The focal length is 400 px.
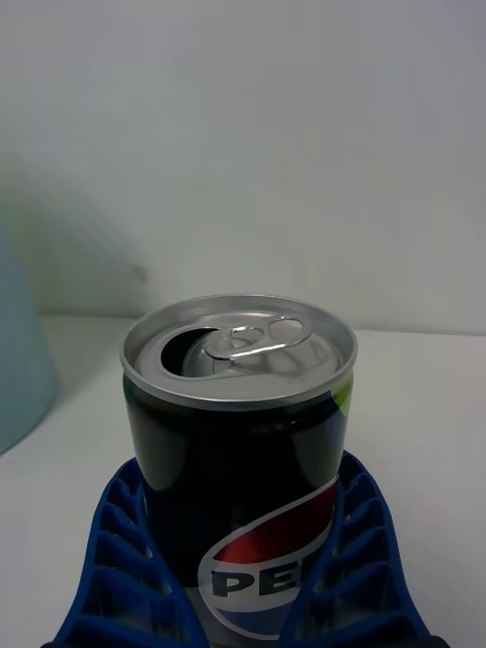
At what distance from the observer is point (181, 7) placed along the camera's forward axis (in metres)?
0.27

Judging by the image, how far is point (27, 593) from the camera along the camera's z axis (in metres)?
0.20

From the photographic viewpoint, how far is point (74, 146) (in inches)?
12.82

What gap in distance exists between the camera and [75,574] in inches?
7.95

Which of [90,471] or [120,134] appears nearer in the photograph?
[90,471]

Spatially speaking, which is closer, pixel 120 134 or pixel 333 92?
pixel 333 92

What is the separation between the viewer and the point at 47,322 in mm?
421

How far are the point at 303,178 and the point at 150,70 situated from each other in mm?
138

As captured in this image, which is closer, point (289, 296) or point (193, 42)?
point (193, 42)

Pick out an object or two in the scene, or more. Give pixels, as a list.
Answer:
- can (238, 446)

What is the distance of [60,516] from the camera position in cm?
23.0

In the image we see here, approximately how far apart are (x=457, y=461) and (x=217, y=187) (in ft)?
0.87

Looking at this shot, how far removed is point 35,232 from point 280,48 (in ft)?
0.87

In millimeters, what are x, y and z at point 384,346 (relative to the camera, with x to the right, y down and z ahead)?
(131, 18, 357)

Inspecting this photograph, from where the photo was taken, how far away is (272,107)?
290 mm

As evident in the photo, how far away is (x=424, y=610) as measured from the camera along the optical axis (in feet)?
0.60

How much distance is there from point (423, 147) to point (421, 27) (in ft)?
0.24

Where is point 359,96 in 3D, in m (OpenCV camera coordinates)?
(0.085, -0.162, 0.277)
